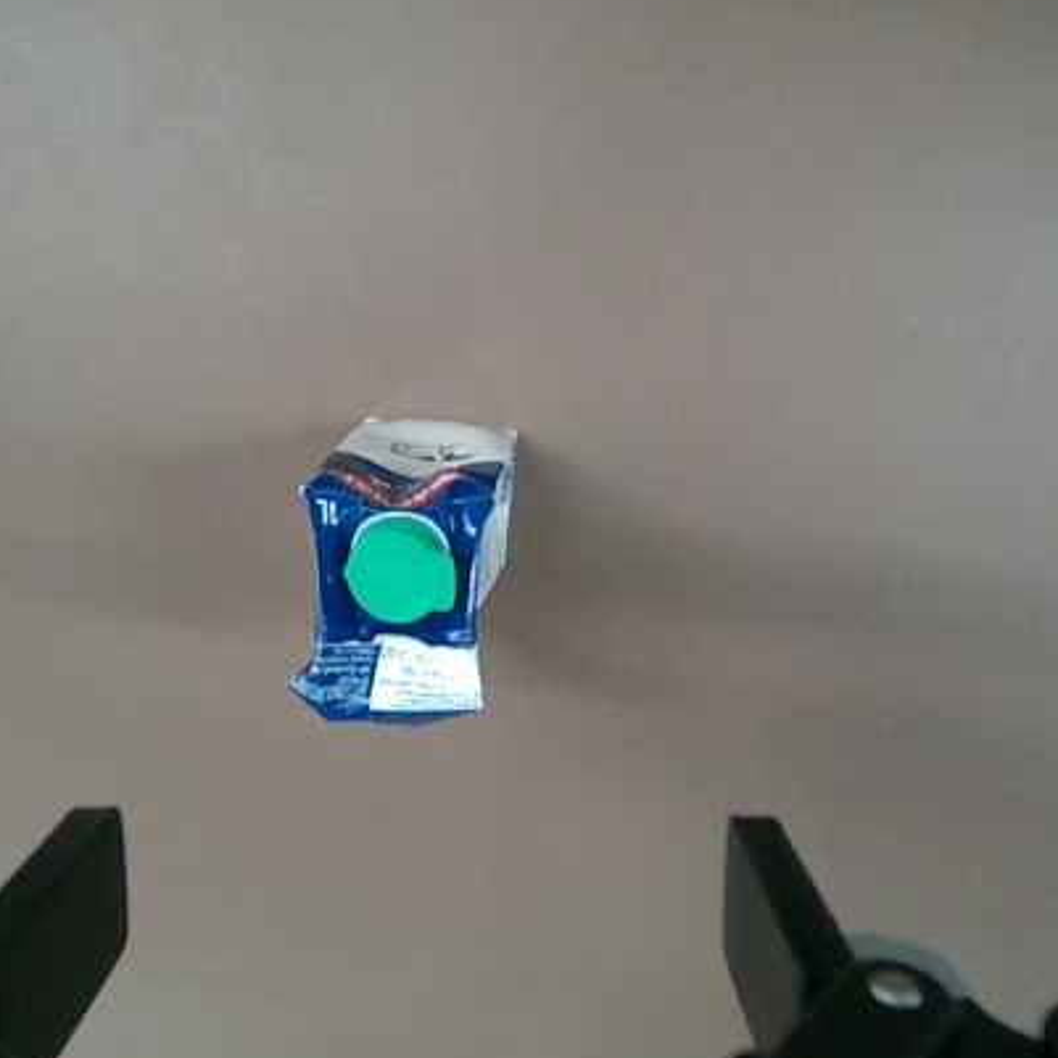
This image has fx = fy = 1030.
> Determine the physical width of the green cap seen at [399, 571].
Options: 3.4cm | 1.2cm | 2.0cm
3.4cm
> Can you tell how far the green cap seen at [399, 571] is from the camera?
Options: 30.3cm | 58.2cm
30.3cm
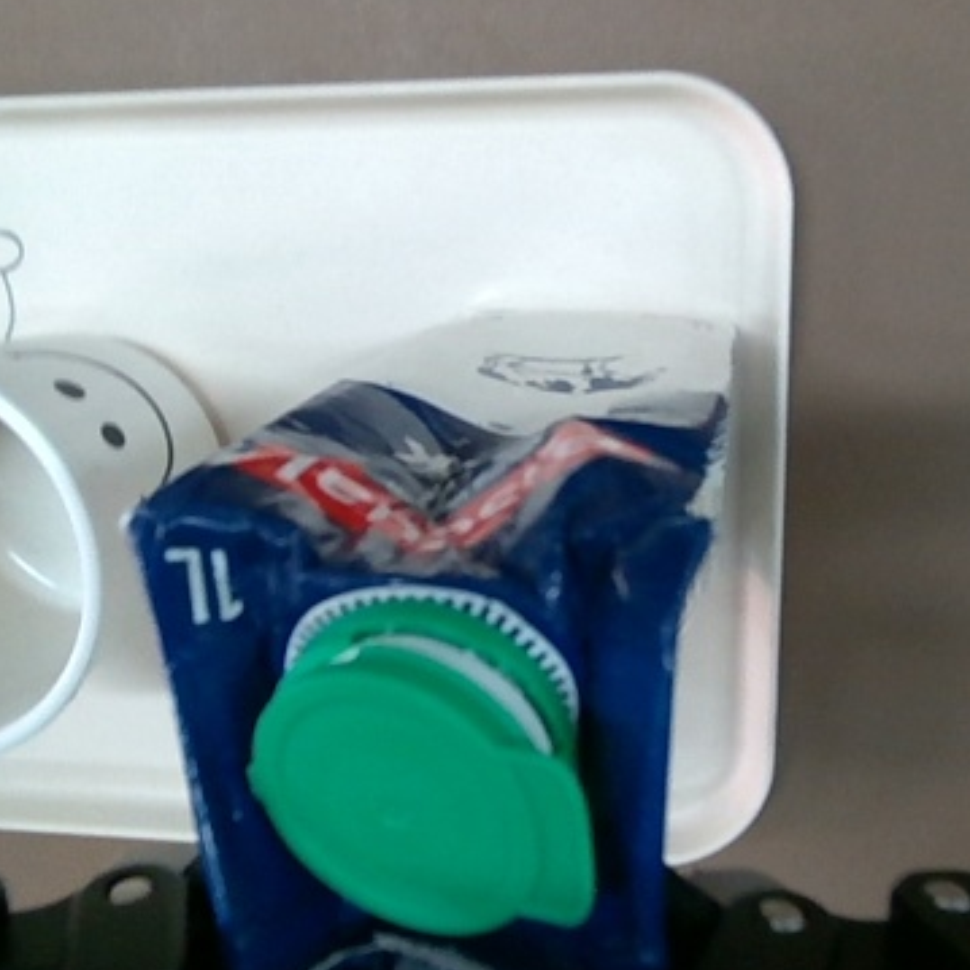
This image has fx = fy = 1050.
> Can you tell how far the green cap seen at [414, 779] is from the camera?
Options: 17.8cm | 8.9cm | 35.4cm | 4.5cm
8.9cm
